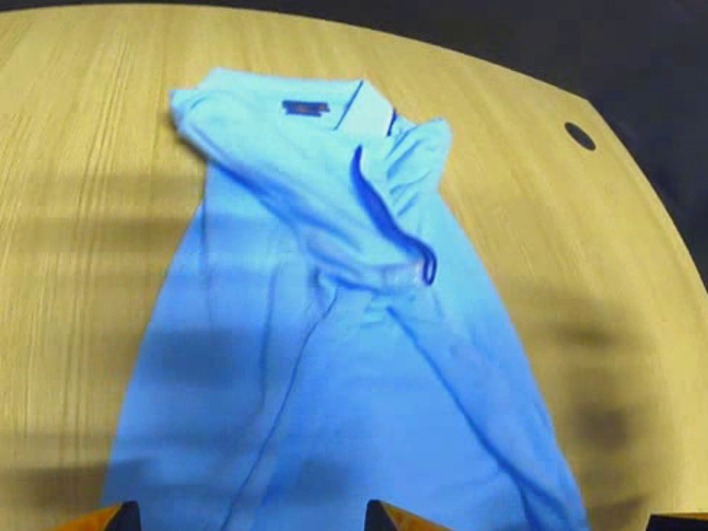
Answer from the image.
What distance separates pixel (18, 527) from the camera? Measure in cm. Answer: About 14.6 cm.
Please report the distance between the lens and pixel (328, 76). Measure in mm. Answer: About 445 mm.
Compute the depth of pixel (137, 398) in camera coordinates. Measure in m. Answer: About 0.208 m.
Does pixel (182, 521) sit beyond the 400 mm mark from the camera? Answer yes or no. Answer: No.
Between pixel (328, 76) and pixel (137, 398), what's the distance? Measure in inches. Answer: About 15.5 in.
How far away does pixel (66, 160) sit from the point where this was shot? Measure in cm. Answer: About 28.1 cm.
